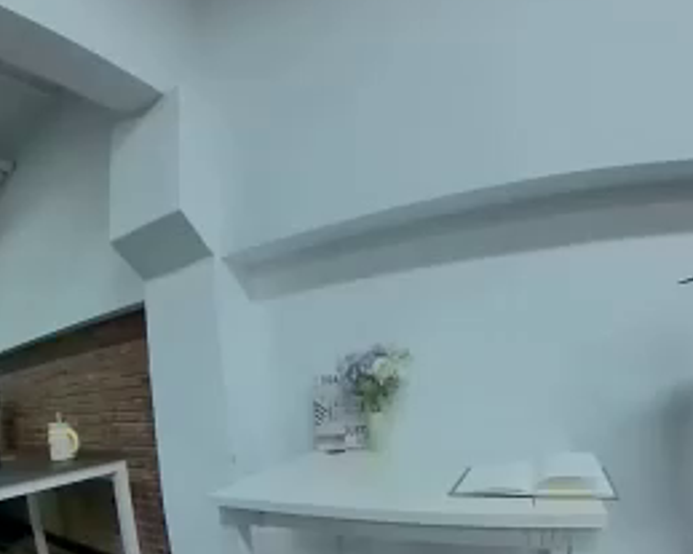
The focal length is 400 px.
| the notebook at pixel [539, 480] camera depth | 0.678 metres. |
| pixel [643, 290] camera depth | 1.037 metres. |
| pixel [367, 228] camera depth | 1.372 metres. |
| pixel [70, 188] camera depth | 2.129 metres. |
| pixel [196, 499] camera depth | 1.290 metres. |
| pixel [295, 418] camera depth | 1.384 metres. |
